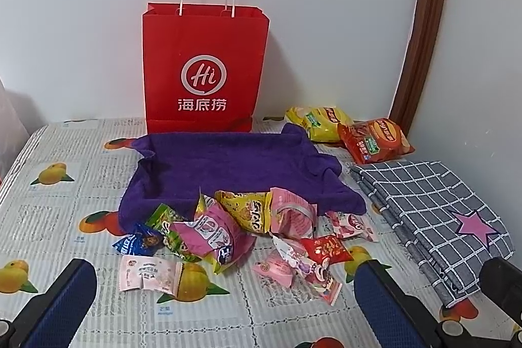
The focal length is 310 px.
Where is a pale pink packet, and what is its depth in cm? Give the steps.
Position in the image: (294, 218)
Opposite edges: (293, 193), (293, 238)
Apparent span = 238 - 193 = 45 px
Physical span ≈ 6.4 cm
Depth = focal length × physical span / apparent span = 310 × 6.4 / 45 = 44.1 cm
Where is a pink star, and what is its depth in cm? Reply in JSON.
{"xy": [473, 225], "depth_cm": 43.8}
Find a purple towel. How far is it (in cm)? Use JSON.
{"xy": [179, 165], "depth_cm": 56.6}
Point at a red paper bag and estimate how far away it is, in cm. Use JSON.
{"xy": [204, 54], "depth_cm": 52.9}
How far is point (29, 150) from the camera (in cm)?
57.1
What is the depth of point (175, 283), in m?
0.36
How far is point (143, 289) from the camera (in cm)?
35.0
